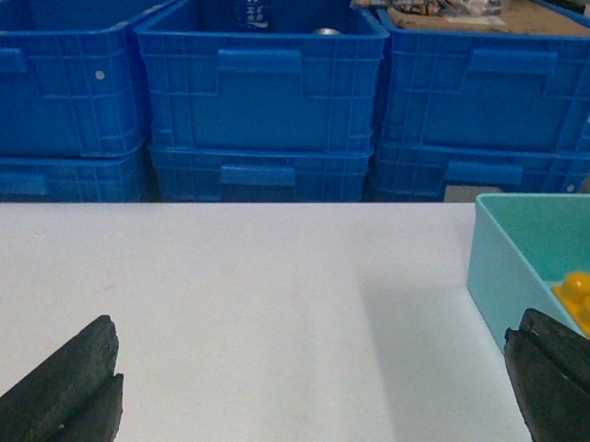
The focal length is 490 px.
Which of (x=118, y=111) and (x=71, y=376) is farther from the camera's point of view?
(x=118, y=111)

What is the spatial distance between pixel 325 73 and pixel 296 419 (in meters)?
0.414

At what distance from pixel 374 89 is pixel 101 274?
0.400 metres

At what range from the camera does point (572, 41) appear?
61.4 centimetres

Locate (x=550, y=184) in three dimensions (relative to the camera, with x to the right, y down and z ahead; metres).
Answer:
(0.369, -0.053, 0.714)

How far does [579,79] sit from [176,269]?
0.562 m

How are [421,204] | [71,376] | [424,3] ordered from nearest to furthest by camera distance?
[71,376], [421,204], [424,3]

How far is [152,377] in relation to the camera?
15.53 inches

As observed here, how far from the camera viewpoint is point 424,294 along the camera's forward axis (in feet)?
1.622

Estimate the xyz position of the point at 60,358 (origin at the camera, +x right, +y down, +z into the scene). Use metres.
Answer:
(-0.040, 0.024, 0.082)

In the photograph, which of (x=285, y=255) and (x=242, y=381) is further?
(x=285, y=255)

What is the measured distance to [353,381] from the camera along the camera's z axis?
0.397 metres

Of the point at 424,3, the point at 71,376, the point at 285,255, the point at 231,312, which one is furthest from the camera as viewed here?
the point at 424,3

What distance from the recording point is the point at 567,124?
672mm

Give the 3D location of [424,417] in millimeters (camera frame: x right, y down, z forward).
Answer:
(97, 148, 371)

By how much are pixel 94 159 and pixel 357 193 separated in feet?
1.193

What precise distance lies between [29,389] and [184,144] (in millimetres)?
611

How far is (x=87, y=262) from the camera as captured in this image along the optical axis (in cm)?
52.4

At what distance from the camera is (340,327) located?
45.2cm

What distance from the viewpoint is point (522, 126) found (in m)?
0.677

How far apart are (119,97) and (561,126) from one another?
0.587 meters

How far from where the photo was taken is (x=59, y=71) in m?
0.560

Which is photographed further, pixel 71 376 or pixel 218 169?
pixel 218 169
